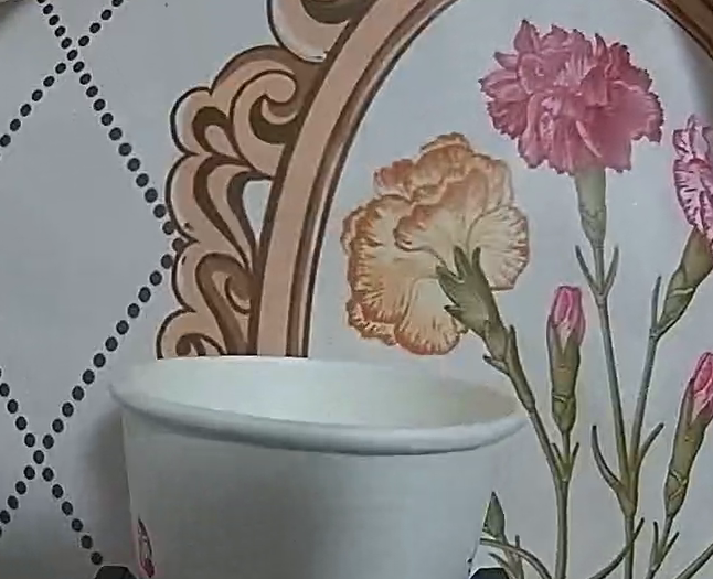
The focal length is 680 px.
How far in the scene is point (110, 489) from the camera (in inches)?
5.96

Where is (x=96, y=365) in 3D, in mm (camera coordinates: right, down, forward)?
(-62, 17, 155)

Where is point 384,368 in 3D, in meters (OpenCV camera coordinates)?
(0.006, 0.018, 0.154)

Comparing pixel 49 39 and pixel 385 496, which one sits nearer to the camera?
pixel 385 496

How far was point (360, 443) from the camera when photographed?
8.4 cm

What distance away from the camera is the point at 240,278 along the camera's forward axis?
0.521ft

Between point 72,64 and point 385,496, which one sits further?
point 72,64

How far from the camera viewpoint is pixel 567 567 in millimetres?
154

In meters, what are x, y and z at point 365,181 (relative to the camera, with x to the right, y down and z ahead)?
(0.002, -0.026, 0.163)

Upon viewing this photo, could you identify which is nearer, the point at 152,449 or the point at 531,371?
the point at 152,449

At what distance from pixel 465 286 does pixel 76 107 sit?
108mm

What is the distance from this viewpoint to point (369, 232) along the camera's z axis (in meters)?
0.162

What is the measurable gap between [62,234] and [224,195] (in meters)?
0.042

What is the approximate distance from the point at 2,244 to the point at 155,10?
74mm

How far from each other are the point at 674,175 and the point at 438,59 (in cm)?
6.9

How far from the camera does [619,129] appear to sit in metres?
0.168

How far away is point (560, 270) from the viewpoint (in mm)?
162

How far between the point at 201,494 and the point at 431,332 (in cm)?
8.3

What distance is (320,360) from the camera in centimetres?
15.7

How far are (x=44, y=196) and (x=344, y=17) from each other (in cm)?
8.9

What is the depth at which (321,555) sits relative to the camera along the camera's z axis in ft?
0.284
